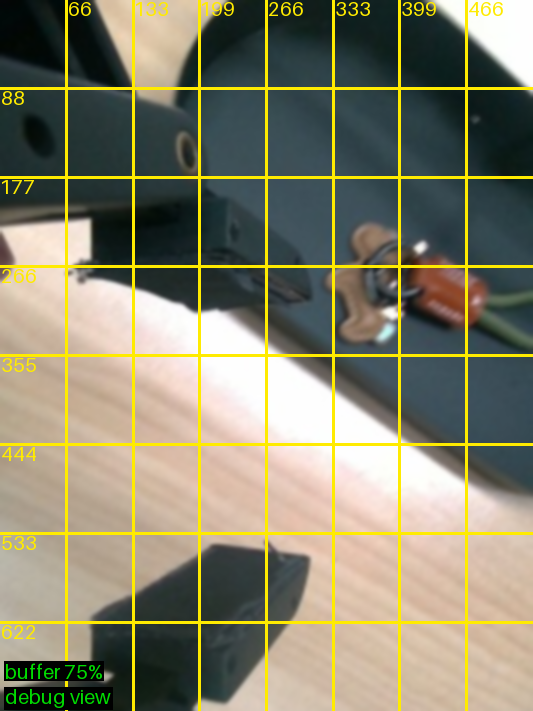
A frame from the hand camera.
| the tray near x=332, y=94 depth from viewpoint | 24.5 centimetres |
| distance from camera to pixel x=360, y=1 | 22.9 centimetres |
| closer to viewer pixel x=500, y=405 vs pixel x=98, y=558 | pixel x=98, y=558 |
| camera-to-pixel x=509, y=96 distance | 23.7 centimetres |
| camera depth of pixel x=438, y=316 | 23.9 centimetres |
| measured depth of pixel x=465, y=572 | 23.3 centimetres |
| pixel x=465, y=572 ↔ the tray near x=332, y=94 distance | 24.5 centimetres |
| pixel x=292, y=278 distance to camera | 10.1 centimetres |
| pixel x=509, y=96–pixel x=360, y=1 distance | 8.1 centimetres |
